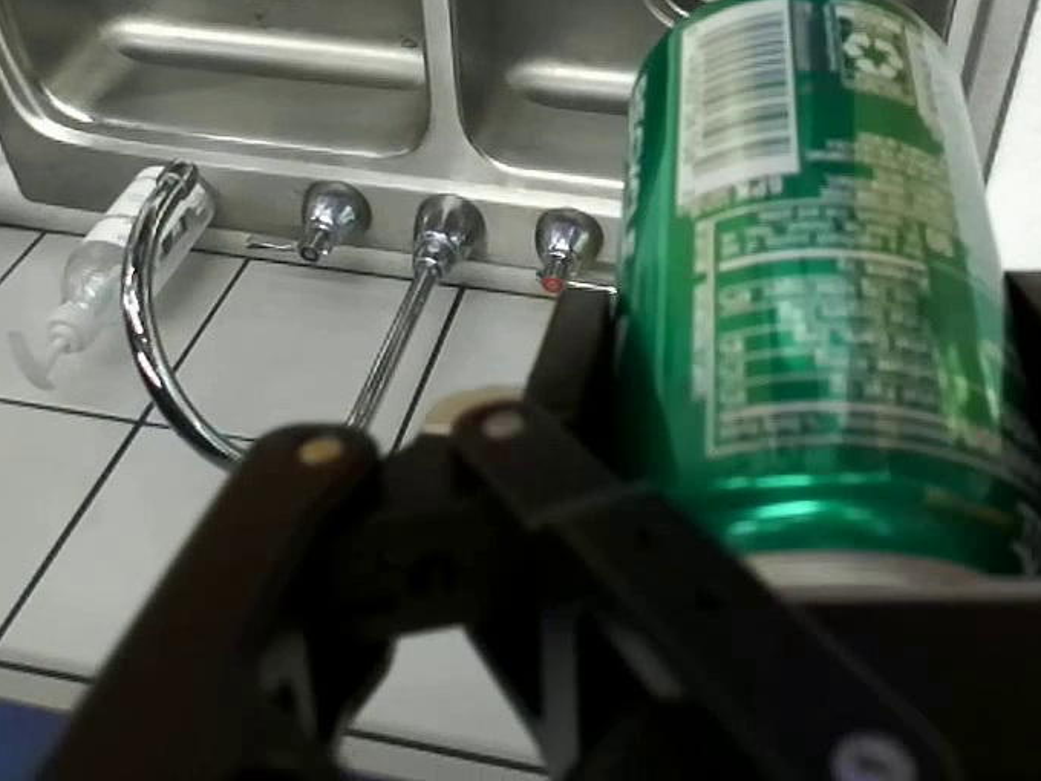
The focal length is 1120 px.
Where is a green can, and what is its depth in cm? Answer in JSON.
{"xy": [825, 431], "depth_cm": 12.1}
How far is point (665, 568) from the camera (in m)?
0.09
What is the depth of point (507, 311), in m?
0.96
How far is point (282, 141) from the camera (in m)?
0.93
